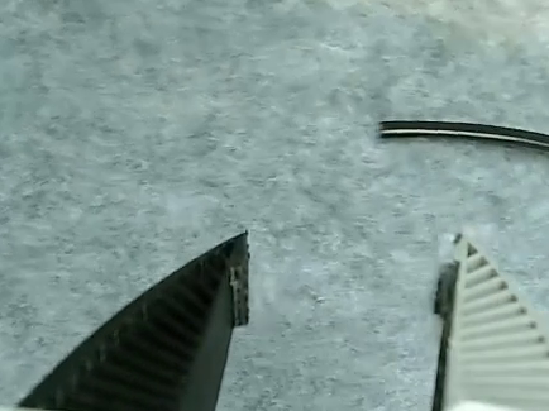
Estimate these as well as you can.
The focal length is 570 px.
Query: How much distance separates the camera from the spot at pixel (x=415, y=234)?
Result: 7.6 inches
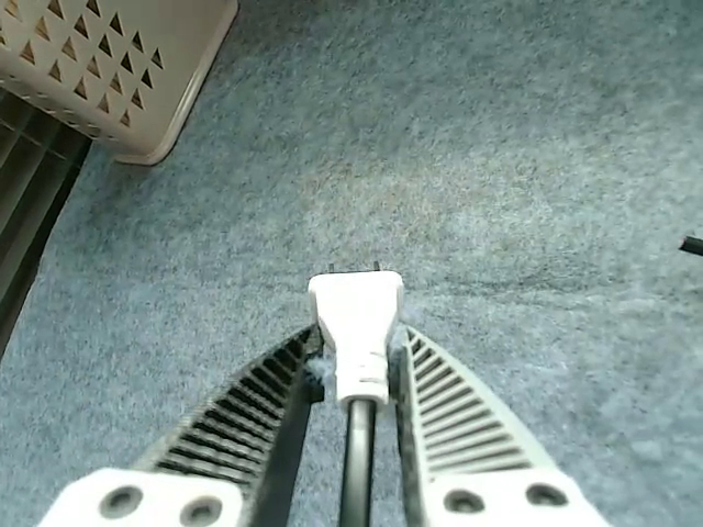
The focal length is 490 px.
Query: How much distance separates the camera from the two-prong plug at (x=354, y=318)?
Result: 4.8 inches
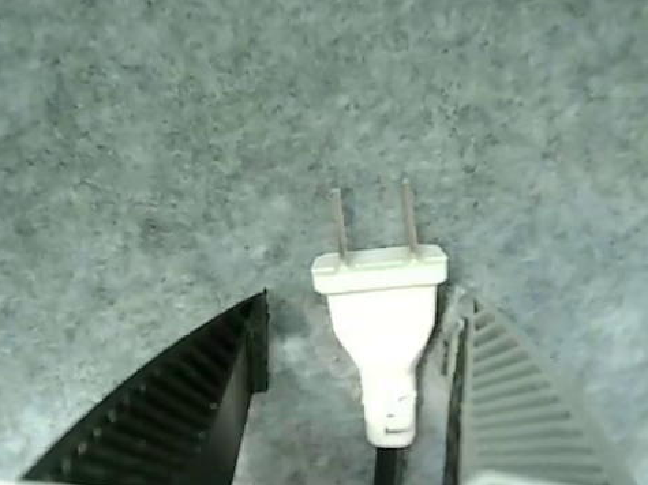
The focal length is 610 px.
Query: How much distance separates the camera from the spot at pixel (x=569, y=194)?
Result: 4.4 inches
